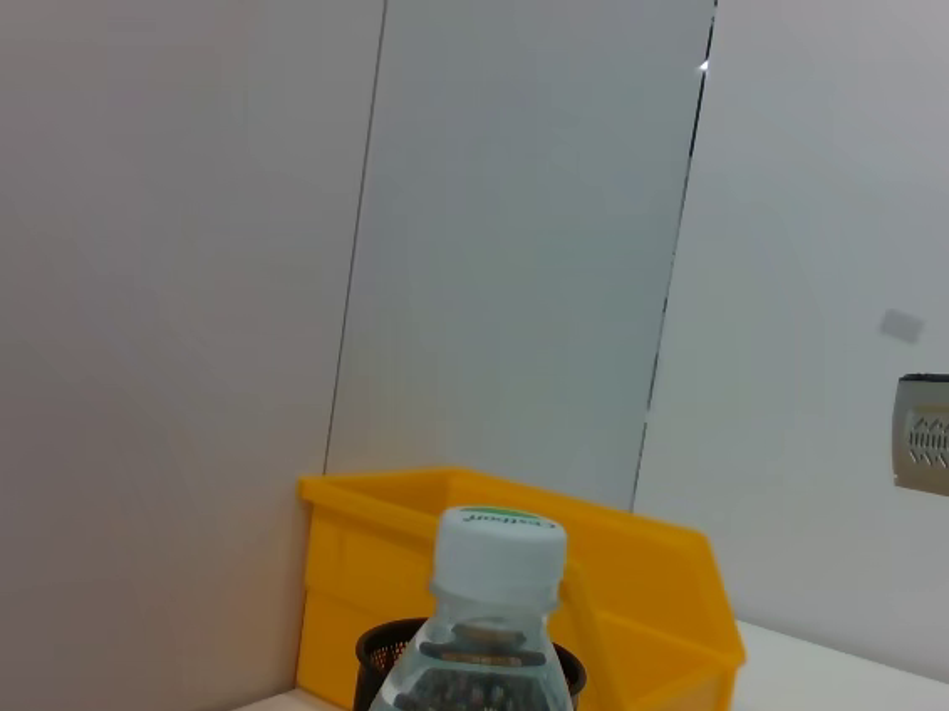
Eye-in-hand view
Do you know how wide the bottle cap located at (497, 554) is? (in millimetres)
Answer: 30
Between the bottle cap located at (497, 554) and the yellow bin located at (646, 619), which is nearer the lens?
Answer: bottle cap
